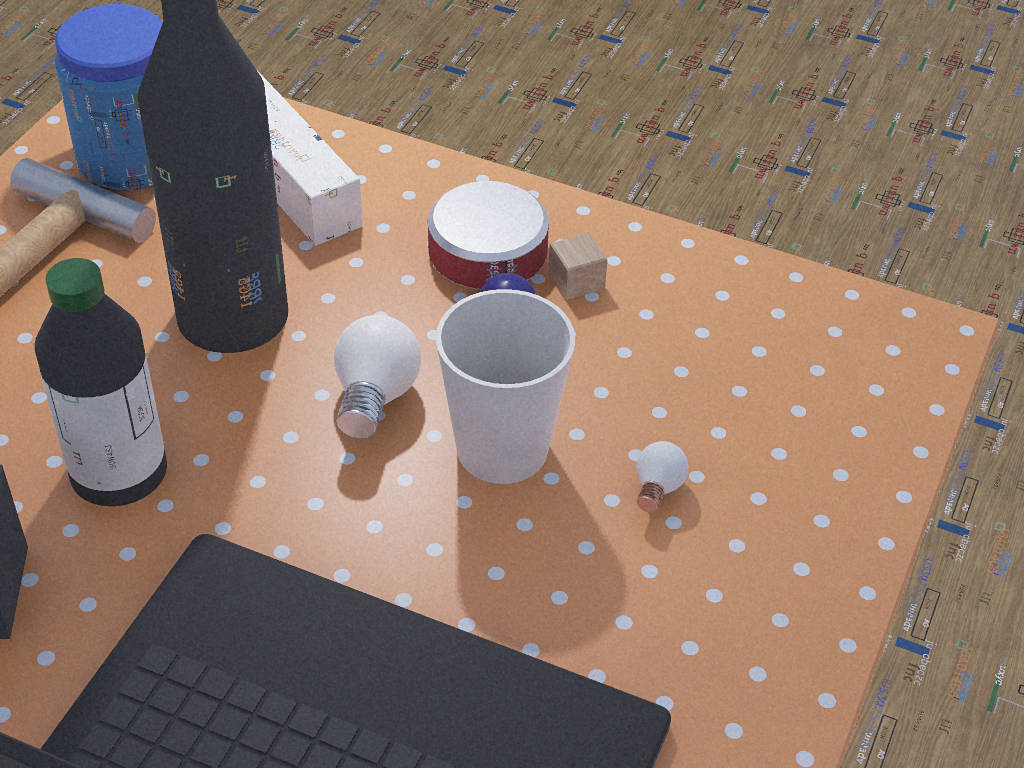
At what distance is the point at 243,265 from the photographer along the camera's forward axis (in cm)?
104.0

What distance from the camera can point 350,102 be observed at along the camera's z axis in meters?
2.369

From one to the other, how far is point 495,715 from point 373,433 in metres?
0.210

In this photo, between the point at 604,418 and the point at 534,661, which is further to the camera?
the point at 604,418

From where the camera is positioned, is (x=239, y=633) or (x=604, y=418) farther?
(x=604, y=418)

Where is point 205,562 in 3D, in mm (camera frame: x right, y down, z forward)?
(-180, 105, 957)

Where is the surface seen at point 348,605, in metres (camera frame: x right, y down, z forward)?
(-0.094, 0.127, 0.938)

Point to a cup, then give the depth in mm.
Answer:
(504, 353), 1022 mm

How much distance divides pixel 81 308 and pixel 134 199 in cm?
31.5

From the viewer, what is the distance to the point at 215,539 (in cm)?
96.9

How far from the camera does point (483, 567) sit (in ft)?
3.196

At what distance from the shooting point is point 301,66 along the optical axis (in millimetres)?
2427

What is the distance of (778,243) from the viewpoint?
217.9 centimetres

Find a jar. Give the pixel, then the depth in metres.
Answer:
(107, 91), 1.132 metres

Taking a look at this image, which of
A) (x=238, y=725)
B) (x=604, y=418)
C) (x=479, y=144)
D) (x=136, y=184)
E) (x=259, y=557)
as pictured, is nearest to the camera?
(x=238, y=725)

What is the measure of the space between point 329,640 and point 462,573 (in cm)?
9.4

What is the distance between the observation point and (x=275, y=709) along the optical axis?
88.8 centimetres

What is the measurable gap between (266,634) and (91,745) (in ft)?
0.370

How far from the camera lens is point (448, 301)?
1.131 m
